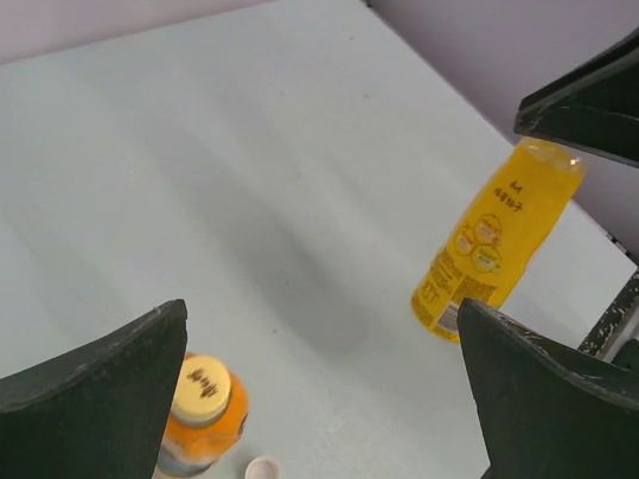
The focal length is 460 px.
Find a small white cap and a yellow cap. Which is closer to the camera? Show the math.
Small white cap: at (261, 472), depth ≈ 40.9 cm
Yellow cap: at (203, 385), depth ≈ 22.8 cm
Comparison: 22.8 < 40.9
Closer: yellow cap
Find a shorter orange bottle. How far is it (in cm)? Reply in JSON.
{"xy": [209, 409], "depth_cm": 22.4}
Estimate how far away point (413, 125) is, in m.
0.709
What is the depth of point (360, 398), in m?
0.472
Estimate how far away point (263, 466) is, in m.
0.412
